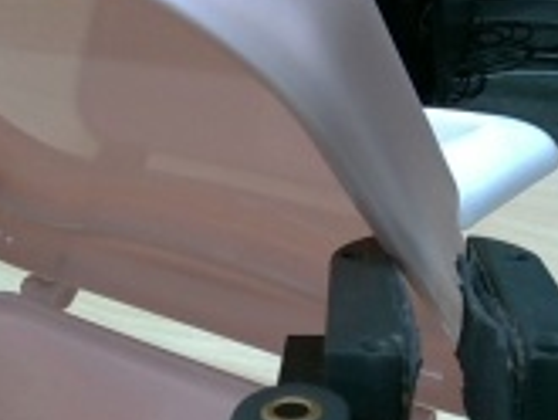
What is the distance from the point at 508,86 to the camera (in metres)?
1.948

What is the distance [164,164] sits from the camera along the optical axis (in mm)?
186

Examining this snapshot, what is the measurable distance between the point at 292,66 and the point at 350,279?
0.029 meters

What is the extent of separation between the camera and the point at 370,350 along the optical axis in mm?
75

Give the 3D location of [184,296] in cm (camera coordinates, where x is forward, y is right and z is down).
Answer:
(21.7, -2.7, 2.5)

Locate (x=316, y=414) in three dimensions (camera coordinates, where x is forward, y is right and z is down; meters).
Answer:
(0.068, 0.004, 0.019)

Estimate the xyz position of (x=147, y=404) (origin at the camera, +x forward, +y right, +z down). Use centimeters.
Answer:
(26.1, -4.5, 6.8)

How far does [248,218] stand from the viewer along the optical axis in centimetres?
18.2

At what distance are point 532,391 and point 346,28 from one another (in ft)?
0.142

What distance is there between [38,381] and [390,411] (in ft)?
0.814

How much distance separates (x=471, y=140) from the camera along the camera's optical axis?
142mm

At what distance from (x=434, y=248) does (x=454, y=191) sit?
12mm

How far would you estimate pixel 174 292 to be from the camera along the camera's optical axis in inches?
8.62

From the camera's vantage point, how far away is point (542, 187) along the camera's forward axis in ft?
1.592

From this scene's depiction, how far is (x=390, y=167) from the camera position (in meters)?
0.089

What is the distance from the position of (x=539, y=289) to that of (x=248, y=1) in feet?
0.157

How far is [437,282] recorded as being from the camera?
0.102 metres

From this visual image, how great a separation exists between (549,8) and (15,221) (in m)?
2.207
